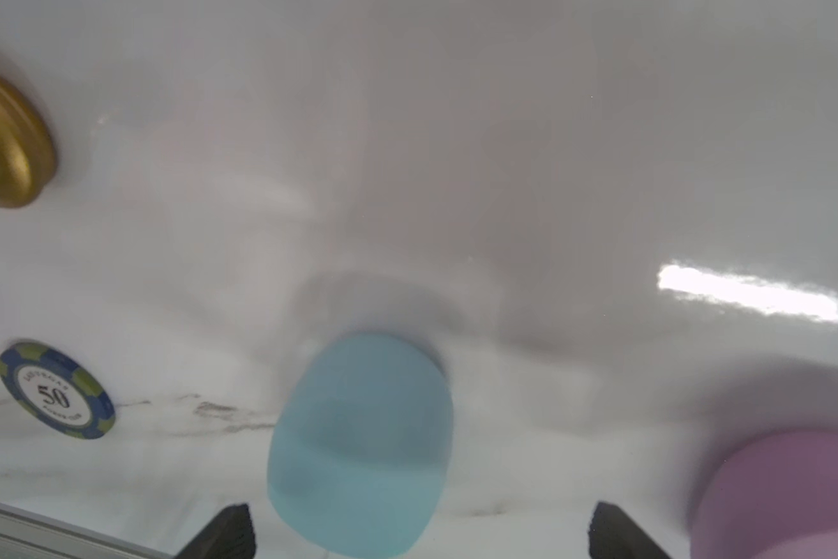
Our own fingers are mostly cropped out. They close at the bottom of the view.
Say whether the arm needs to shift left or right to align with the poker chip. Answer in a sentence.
In the photo, the poker chip is found to the left of the gripper.
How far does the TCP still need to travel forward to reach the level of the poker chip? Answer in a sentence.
Measured along the approach axis, the fingertips are short of the poker chip by 53 mm.
